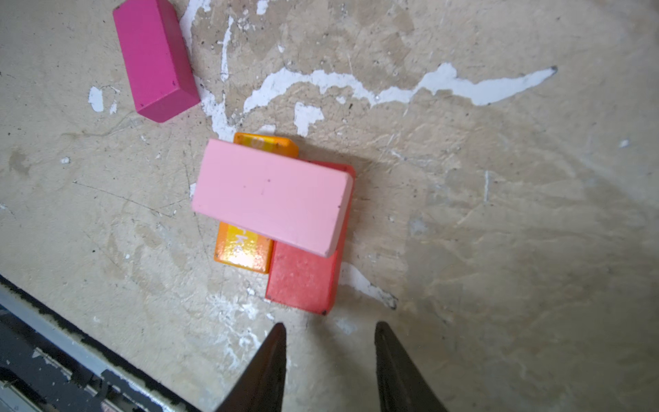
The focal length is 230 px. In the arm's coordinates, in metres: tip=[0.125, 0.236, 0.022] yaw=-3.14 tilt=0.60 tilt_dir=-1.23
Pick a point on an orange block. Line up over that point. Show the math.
Orange block: at (243, 249)
Where the gripper would land: (333, 322)
Offset right in the image ≈ -0.038 m
Offset up in the image ≈ 0.032 m
Image right, in the arm's axes = (cos(yaw), sin(yaw)) = (cos(-3.14), sin(-3.14)) = (-1.000, -0.002)
Image up, in the arm's axes = (-sin(yaw), cos(yaw)) = (0.002, -1.000)
Move = offset right × image right + offset up × image up = -0.038 × (-1.000, -0.002) + 0.032 × (0.002, -1.000) = (0.038, -0.032) m
Goal = tip + move = (0.125, 0.236) + (0.038, -0.032) = (0.163, 0.204) m
Distance to move = √(0.038² + (-0.032)²) = 0.050 m
Lined up before moving (within 0.02 m)? 0.050 ≥ 0.02, so no
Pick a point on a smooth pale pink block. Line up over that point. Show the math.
Smooth pale pink block: at (280, 196)
Where the gripper would land: (333, 322)
Offset right in the image ≈ -0.014 m
Offset up in the image ≈ 0.052 m
Image right, in the arm's axes = (cos(yaw), sin(yaw)) = (cos(-3.14), sin(-3.14)) = (-1.000, -0.002)
Image up, in the arm's axes = (-sin(yaw), cos(yaw)) = (0.002, -1.000)
Move = offset right × image right + offset up × image up = -0.014 × (-1.000, -0.002) + 0.052 × (0.002, -1.000) = (0.014, -0.052) m
Goal = tip + move = (0.125, 0.236) + (0.014, -0.052) = (0.139, 0.184) m
Distance to move = √(0.014² + (-0.052)²) = 0.054 m
Lined up before moving (within 0.02 m)? 0.054 ≥ 0.02, so no
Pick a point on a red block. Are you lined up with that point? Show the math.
Red block: at (303, 281)
Where the gripper would land: (333, 322)
Offset right in the image ≈ -0.010 m
Offset up in the image ≈ 0.020 m
Image right, in the arm's axes = (cos(yaw), sin(yaw)) = (cos(-3.14), sin(-3.14)) = (-1.000, -0.002)
Image up, in the arm's axes = (-sin(yaw), cos(yaw)) = (0.002, -1.000)
Move = offset right × image right + offset up × image up = -0.010 × (-1.000, -0.002) + 0.020 × (0.002, -1.000) = (0.010, -0.020) m
Goal = tip + move = (0.125, 0.236) + (0.010, -0.020) = (0.135, 0.216) m
Distance to move = √(0.010² + (-0.020)²) = 0.022 m
Lined up (within 0.02 m)? 0.022 ≥ 0.02, so no
